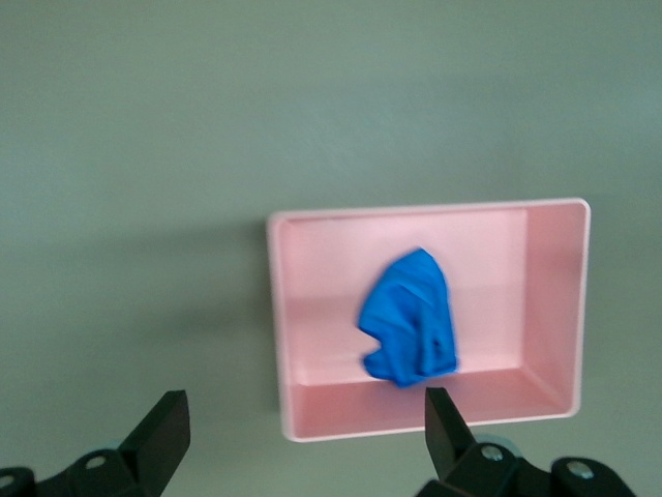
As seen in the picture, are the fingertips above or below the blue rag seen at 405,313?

Below.

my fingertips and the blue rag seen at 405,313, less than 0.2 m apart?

Nope.

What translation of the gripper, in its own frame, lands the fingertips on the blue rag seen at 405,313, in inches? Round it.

4 in to the right, 2 in down and 12 in forward.

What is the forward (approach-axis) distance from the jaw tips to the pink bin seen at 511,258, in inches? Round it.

14 in.

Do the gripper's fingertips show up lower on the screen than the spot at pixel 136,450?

Nope.

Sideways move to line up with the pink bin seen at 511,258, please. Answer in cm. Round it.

24 cm to the right.

